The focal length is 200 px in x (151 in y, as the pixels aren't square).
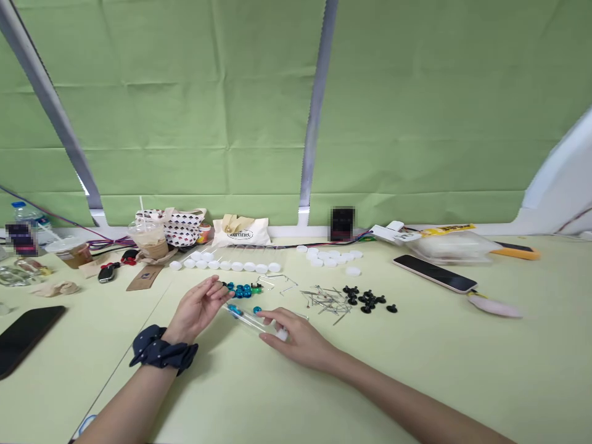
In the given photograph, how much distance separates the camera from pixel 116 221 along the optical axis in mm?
588

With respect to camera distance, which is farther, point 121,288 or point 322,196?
point 322,196

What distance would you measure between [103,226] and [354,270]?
90.8 centimetres

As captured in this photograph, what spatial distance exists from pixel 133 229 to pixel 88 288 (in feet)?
0.780

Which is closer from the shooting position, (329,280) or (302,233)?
(329,280)

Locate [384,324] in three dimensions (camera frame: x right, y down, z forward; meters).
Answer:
(0.169, 0.269, 0.435)

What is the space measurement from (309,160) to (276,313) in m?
0.584

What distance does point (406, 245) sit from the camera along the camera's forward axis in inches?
29.23

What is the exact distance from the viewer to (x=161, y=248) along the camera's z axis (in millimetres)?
520

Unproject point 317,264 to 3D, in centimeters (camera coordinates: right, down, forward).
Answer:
(5.9, 16.5, 61.0)

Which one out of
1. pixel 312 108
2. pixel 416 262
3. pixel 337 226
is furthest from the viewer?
pixel 337 226

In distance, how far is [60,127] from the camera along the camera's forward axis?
1.463 feet

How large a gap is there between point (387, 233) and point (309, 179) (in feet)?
1.153

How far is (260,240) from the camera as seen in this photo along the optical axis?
67.2 cm

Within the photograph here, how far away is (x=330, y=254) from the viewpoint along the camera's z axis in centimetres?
65.9

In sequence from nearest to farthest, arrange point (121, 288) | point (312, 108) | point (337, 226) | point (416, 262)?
point (121, 288) < point (312, 108) < point (416, 262) < point (337, 226)

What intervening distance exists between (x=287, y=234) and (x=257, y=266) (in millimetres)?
213

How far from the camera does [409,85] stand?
0.537 metres

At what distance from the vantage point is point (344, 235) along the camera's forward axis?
0.796 m

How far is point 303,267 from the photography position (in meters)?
0.585

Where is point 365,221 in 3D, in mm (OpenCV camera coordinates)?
(233, -1, 757)

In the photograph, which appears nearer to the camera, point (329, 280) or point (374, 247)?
point (329, 280)

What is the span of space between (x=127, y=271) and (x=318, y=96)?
0.852 m
